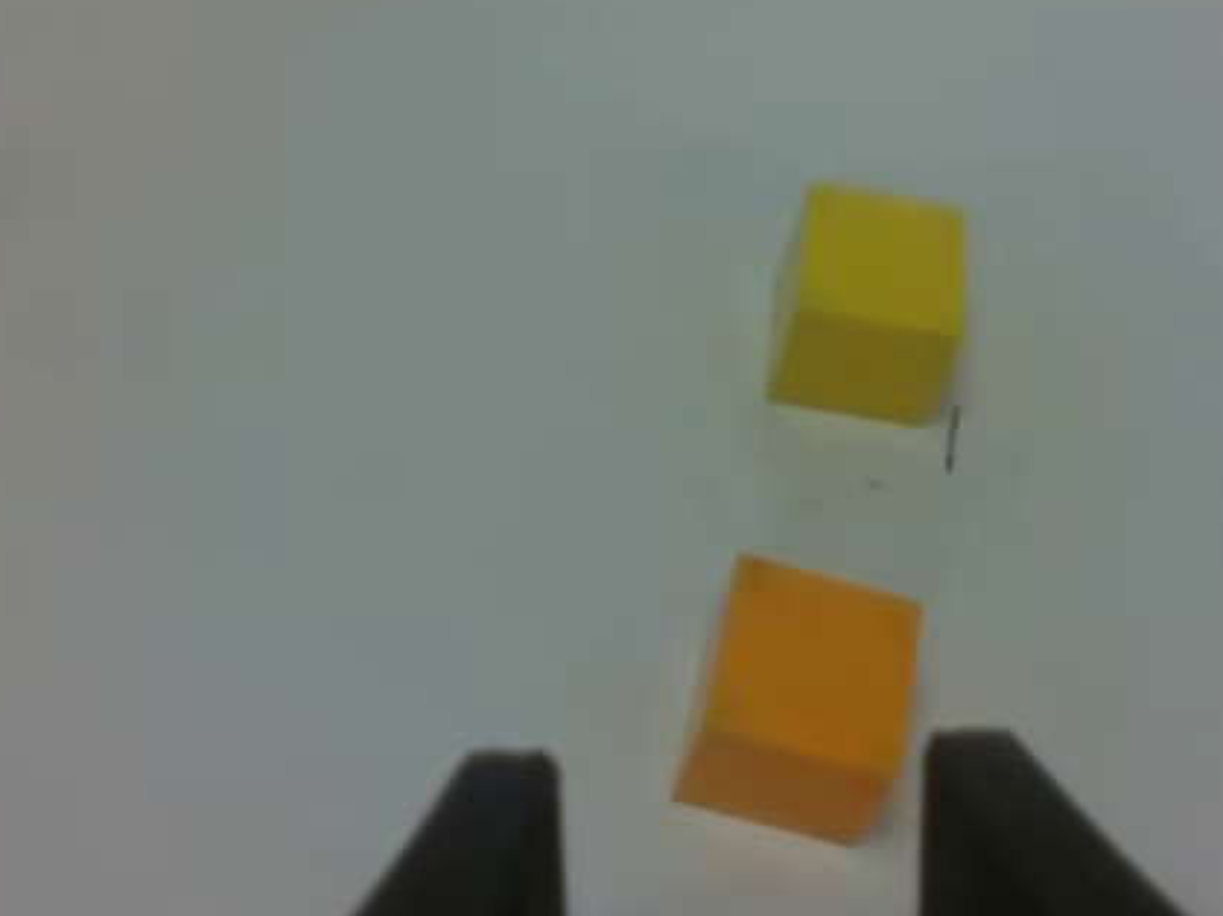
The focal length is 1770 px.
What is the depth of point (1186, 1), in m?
0.573
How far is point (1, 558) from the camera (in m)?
0.384
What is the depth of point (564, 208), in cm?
47.4
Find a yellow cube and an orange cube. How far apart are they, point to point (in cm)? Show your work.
Yellow cube: at (871, 296), depth ≈ 41.8 cm
Orange cube: at (807, 689), depth ≈ 35.5 cm
Difference across the image ≈ 8.4 cm
Depth difference = 41.8 - 35.5 = 6.3 cm
Total distance = sqrt(difference across the image^2 + depth difference^2) = sqrt(8.4^2 + 6.3^2) = 10.5 cm
